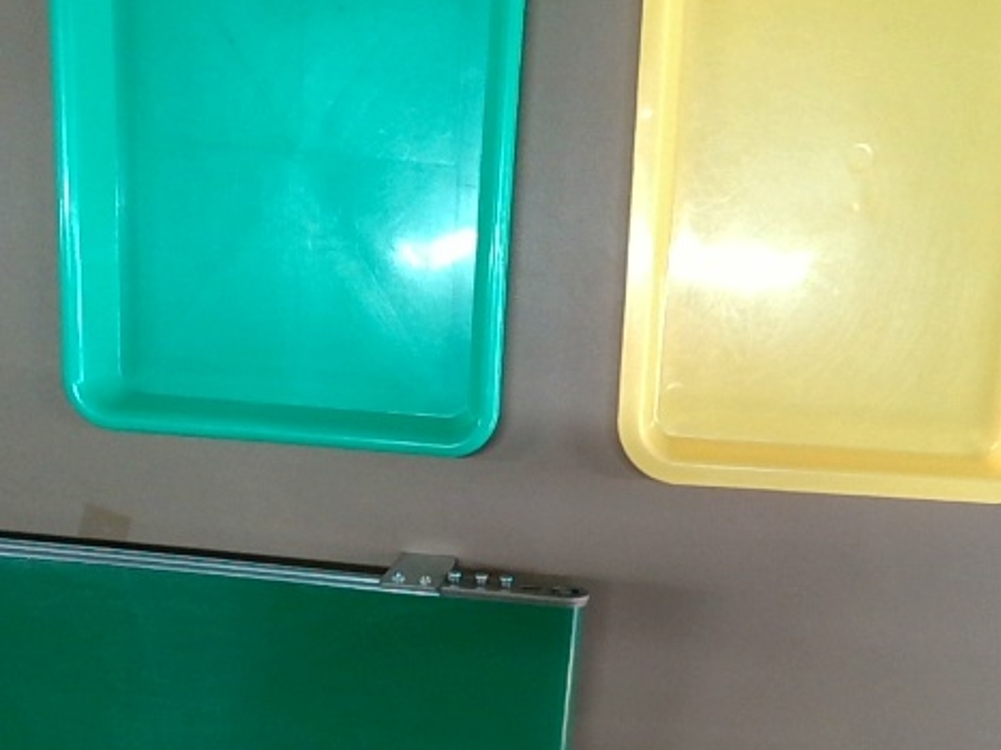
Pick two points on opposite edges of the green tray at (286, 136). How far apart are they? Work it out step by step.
Actual span ≈ 25.3 cm
Edges: (61, 210), (509, 210)
Apparent span = 509 - 61 = 448 px
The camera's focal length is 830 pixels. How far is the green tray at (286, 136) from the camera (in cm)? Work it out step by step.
Distance = focal length * actual span / apparent span = 830 * 25.3 / 448 = 46.9 cm
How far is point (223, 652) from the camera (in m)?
0.460
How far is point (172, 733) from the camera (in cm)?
46.8
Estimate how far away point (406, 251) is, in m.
0.490
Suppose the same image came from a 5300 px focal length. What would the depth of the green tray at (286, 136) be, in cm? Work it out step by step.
Distance = focal length * actual span / apparent span = 5300 * 25.3 / 448 = 299.3 cm
